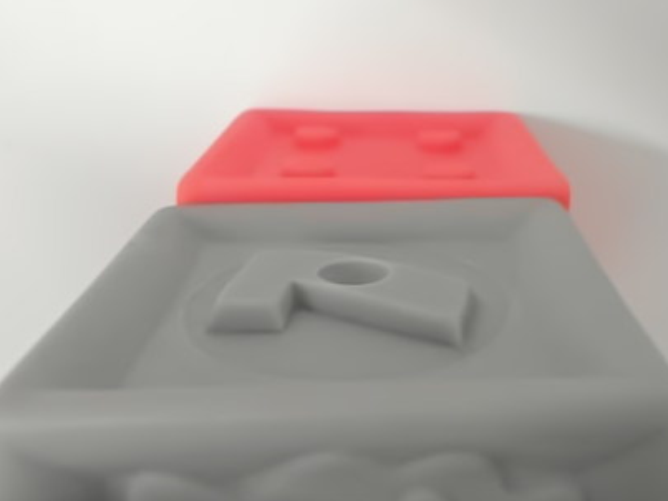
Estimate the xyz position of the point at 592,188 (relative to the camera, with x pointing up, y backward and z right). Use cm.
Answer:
(1.2, -16.6, 5.2)

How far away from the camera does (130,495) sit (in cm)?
7.1

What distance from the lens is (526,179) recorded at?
0.118 metres

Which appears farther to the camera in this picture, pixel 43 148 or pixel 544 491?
pixel 43 148

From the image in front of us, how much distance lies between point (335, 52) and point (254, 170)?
0.151 feet

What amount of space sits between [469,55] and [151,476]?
11.2cm

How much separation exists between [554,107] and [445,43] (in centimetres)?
2.5

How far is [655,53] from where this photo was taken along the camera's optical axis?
0.156 m

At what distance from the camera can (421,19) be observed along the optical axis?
15.7cm

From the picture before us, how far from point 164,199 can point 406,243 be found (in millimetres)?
80

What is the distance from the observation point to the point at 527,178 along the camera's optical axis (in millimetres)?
119

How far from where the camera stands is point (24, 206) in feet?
0.576

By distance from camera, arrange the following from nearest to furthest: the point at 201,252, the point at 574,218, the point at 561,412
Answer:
the point at 561,412, the point at 201,252, the point at 574,218

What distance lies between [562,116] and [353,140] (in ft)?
0.149

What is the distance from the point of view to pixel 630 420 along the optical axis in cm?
6.8

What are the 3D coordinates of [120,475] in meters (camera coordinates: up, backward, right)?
(-0.018, -0.070, -0.017)

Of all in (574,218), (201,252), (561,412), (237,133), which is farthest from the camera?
(574,218)

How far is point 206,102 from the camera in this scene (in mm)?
166

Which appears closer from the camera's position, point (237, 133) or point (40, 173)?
point (237, 133)

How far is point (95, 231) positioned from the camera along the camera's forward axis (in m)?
0.176

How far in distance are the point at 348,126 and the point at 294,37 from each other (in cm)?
2.2

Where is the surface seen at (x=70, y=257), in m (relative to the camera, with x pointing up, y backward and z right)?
(-0.001, -0.179, -0.055)

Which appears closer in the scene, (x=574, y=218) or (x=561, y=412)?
(x=561, y=412)
